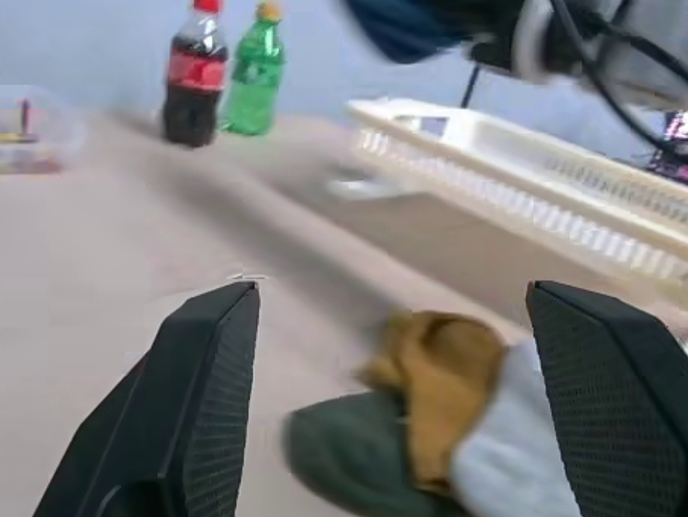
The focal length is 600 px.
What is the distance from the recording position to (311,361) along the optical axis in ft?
1.07

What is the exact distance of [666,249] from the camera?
0.37 m

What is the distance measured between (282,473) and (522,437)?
10.6 centimetres

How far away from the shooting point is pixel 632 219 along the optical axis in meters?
0.38

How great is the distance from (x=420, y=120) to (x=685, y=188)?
0.888 ft

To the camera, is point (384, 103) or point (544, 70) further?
point (384, 103)

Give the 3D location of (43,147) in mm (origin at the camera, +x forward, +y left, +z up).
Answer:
(468, 238, 88)

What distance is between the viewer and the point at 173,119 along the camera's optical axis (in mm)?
611

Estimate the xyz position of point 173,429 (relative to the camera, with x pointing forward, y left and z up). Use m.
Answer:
(0.062, 0.018, -0.018)

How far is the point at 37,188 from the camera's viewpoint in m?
0.45

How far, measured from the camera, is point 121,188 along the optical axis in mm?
487

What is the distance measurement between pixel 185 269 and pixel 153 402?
0.33 m

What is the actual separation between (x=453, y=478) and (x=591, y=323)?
18.1 cm

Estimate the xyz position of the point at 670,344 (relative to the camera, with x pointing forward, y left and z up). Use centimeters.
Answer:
(7.3, -4.0, -1.1)

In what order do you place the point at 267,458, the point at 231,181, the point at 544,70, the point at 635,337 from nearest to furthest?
1. the point at 635,337
2. the point at 267,458
3. the point at 544,70
4. the point at 231,181

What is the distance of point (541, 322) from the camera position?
3.85 inches

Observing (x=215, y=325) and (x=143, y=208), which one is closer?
(x=215, y=325)

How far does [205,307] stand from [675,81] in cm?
29.5

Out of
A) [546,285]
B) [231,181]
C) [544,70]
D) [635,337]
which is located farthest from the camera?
[231,181]

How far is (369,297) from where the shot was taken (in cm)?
41.3

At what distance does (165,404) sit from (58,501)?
14 mm

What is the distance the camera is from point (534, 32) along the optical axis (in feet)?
1.03

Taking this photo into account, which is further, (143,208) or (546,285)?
(143,208)
